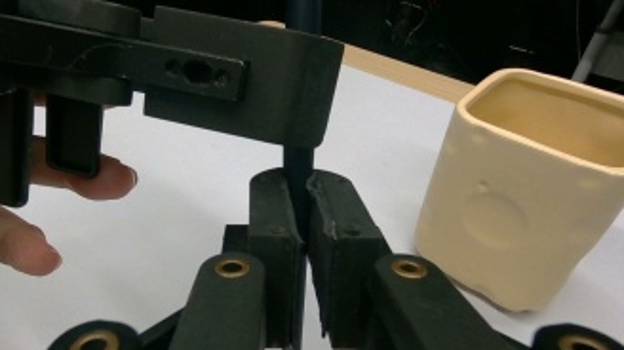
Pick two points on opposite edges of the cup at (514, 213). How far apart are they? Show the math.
True span ≈ 12.8 cm
Edges: (476, 290), (579, 84)
Span in the image = sqrt((579 - 476)^2 + (290 - 84)^2) = 230 px
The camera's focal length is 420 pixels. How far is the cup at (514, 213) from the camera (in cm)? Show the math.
Depth = focal length * true span / span in the image = 420 * 12.8 / 230 = 23.4 cm
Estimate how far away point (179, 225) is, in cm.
29.8
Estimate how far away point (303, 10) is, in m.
0.07
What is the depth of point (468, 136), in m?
0.20
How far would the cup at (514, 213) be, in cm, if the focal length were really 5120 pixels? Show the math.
Depth = focal length * true span / span in the image = 5120 * 12.8 / 230 = 284.9 cm
